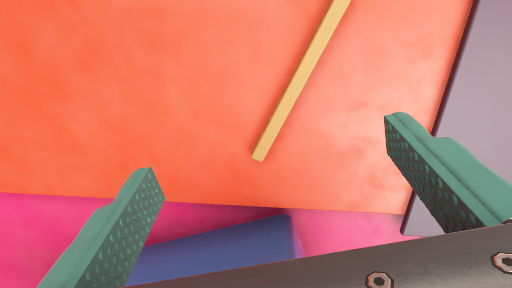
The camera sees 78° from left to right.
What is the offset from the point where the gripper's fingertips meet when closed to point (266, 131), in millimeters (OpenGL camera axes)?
(4, 18, -117)

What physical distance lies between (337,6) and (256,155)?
5.27 inches

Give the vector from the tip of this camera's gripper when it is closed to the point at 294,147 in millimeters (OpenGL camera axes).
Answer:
(30, 4, -134)

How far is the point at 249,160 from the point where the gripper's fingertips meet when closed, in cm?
14.2

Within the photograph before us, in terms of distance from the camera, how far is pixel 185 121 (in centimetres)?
27.8

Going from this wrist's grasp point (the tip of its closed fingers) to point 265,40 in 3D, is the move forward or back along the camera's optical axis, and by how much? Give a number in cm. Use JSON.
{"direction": "forward", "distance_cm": 9.3}

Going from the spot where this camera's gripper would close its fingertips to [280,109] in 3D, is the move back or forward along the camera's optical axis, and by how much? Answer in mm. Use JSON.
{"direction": "forward", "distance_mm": 108}

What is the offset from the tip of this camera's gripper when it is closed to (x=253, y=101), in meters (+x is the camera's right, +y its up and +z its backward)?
(-0.007, 0.043, -0.116)

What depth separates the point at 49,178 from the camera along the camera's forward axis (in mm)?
310

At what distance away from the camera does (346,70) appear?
0.254m

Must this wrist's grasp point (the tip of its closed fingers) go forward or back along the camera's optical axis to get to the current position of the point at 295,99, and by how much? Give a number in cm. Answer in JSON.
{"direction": "forward", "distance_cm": 10.4}

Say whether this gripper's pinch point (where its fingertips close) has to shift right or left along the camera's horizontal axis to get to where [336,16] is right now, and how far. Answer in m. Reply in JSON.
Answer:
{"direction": "right", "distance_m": 0.053}

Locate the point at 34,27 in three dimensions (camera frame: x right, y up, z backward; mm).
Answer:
(-173, 91, -247)

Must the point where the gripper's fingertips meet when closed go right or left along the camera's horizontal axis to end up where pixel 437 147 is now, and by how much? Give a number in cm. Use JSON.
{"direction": "right", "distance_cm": 5.6}

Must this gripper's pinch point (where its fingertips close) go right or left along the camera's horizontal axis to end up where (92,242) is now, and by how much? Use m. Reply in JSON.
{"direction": "left", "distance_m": 0.061}

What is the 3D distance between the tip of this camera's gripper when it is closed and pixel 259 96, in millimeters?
123

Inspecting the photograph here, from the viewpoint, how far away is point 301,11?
23.6 cm

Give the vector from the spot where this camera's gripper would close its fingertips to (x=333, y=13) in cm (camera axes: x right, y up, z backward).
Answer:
(5.0, 10.1, -7.4)
